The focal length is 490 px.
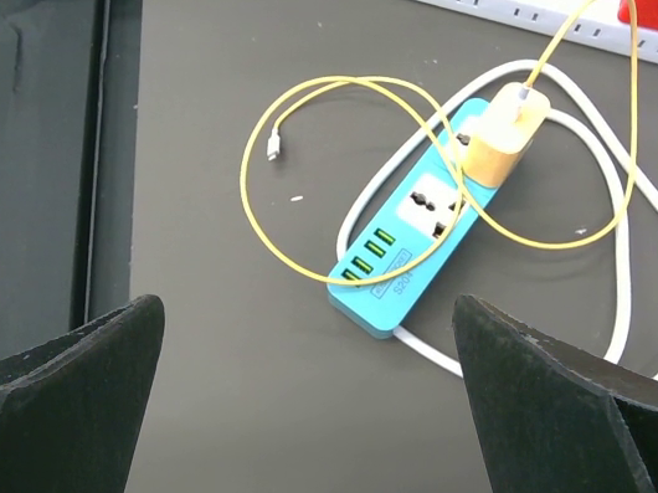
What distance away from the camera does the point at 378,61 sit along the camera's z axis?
35.8cm

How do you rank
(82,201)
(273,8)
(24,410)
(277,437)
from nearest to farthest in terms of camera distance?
(24,410)
(277,437)
(82,201)
(273,8)

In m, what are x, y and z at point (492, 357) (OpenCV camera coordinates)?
(0.040, 0.027, 0.120)

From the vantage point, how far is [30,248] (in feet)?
1.105

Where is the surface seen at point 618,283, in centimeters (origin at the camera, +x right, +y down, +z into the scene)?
(17.7, 2.3, 29.8)

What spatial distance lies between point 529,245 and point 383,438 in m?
0.152

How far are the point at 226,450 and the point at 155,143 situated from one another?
22.0 centimetres

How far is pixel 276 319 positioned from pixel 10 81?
0.941 feet

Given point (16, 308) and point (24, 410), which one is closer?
point (24, 410)

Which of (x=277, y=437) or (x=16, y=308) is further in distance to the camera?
(x=16, y=308)

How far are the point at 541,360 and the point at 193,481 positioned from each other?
26.1 centimetres

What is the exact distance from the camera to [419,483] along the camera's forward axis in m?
0.282

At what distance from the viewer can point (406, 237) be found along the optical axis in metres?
0.285

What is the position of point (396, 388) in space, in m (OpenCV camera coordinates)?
(0.041, 0.086, 0.297)

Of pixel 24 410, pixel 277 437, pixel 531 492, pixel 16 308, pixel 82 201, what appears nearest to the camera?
pixel 24 410

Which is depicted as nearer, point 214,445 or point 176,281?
point 214,445

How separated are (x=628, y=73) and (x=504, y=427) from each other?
12.80 inches

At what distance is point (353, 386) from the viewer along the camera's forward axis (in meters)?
0.300

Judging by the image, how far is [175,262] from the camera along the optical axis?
33.1 cm

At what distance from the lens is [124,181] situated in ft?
1.189

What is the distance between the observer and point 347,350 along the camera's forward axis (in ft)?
1.003

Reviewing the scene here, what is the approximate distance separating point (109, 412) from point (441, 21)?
0.352 m

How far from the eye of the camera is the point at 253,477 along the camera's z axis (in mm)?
291
